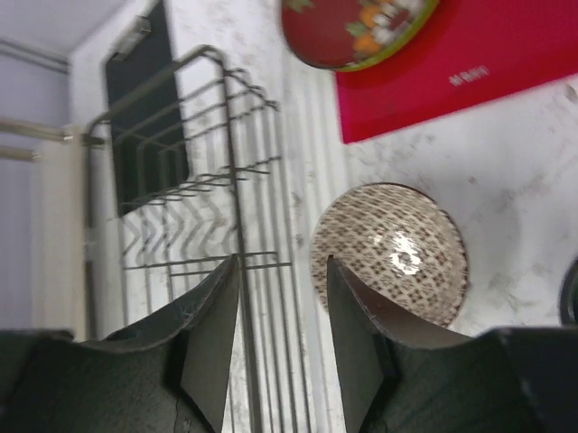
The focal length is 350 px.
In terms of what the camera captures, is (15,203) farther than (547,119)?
Yes

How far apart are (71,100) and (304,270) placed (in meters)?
0.701

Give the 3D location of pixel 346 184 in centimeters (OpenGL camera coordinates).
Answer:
(5.6, 3.2, -33.8)

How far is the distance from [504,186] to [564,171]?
3.6 centimetres

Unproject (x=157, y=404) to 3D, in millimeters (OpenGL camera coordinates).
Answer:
(-22, -32, -60)

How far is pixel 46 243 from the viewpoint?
648mm

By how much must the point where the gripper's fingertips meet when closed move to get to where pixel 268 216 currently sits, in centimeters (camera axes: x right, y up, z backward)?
(-1.9, 2.2, -24.9)

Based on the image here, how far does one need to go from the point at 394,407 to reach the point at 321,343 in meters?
0.300

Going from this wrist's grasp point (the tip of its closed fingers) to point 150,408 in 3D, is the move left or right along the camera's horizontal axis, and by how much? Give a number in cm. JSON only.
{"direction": "left", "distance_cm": 2.1}

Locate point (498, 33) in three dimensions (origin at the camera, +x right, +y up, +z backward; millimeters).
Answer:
(157, 137, -260)

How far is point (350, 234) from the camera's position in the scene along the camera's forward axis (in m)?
0.264

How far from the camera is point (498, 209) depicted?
25.9 centimetres

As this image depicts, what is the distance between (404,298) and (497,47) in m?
0.199

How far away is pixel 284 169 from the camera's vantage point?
15.23 inches

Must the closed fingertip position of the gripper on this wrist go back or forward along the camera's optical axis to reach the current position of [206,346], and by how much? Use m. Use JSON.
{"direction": "back", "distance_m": 0.062}

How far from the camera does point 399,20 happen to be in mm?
294

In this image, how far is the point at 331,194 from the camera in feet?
1.141

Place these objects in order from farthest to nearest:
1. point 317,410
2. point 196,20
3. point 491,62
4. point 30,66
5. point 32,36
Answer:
1. point 30,66
2. point 32,36
3. point 196,20
4. point 317,410
5. point 491,62

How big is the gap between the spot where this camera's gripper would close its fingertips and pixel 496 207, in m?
0.194

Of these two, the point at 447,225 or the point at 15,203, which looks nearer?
the point at 447,225

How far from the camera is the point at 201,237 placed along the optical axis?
469 millimetres

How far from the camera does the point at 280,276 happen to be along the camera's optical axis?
0.384 meters

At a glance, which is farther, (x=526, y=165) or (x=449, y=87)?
(x=449, y=87)

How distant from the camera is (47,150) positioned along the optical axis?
661 millimetres

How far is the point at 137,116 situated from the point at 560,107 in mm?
565

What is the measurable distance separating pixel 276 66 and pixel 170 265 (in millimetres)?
311

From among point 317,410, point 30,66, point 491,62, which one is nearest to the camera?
point 491,62
